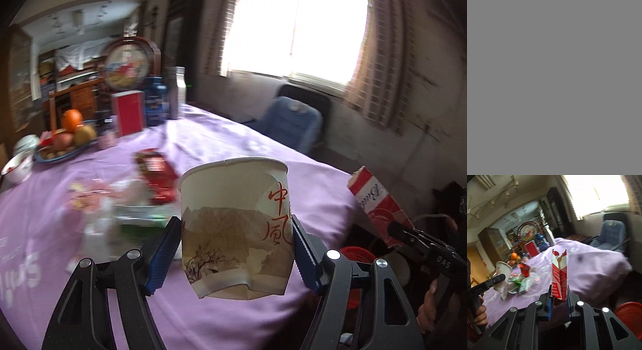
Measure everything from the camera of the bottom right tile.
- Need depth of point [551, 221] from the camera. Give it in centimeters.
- Point [551, 221] sits about 260.8 centimeters away.
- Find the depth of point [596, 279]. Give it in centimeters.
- I'd estimate 21.9 centimeters.
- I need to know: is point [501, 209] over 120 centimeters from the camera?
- yes
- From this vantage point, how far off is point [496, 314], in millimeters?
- 254 millimeters from the camera.
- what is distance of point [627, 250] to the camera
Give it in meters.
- Depth: 0.649 meters.
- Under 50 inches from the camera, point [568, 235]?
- no
